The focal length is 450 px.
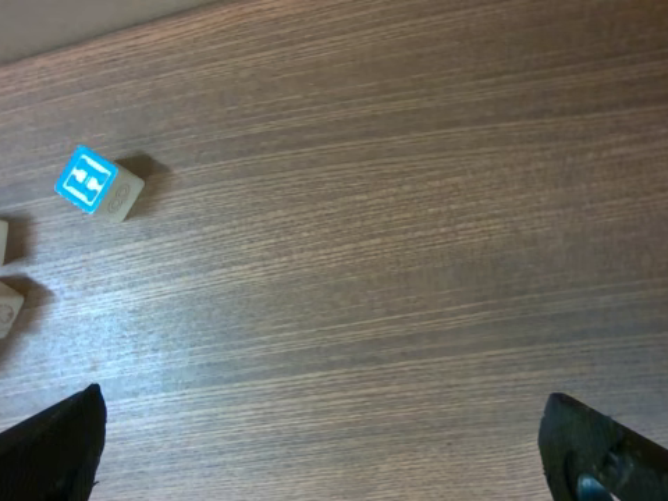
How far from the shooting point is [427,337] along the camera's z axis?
0.817 feet

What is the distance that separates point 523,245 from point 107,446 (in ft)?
0.875

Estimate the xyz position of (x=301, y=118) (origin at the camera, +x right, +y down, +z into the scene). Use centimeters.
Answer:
(-2.0, -7.9, 26.9)

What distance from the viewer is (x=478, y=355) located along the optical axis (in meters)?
0.245

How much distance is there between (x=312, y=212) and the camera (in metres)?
0.263

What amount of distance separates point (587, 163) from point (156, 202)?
0.821ft

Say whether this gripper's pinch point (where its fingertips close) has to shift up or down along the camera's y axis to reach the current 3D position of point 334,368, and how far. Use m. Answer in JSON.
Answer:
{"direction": "down", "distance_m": 0.031}

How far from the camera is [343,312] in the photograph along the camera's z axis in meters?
0.256

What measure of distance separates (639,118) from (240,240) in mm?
233

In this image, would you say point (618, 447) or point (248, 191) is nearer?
point (618, 447)

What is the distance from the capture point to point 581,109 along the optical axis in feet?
0.826

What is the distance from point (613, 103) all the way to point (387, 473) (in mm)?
237

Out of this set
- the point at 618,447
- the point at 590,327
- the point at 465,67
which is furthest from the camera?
the point at 465,67

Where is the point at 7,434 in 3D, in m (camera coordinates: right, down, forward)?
(-0.052, 0.029, 0.070)

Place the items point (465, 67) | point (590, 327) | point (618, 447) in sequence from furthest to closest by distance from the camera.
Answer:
point (465, 67), point (590, 327), point (618, 447)

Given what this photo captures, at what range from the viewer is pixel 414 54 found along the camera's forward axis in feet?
0.871

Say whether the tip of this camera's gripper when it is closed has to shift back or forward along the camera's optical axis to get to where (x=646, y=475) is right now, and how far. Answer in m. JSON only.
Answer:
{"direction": "back", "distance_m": 0.028}

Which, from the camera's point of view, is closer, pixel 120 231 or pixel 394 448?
pixel 394 448

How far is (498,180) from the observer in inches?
9.96

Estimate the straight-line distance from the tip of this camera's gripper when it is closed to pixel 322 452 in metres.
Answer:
0.173

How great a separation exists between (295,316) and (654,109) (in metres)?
0.228

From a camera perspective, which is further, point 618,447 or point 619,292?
point 619,292

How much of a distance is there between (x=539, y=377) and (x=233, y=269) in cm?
17.9

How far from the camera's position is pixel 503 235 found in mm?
250

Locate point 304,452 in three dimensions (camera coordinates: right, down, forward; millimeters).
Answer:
(-17, 113, 251)

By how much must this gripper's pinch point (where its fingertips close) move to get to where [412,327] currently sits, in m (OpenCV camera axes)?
(0.046, 0.008, 0.156)

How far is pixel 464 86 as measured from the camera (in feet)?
0.854
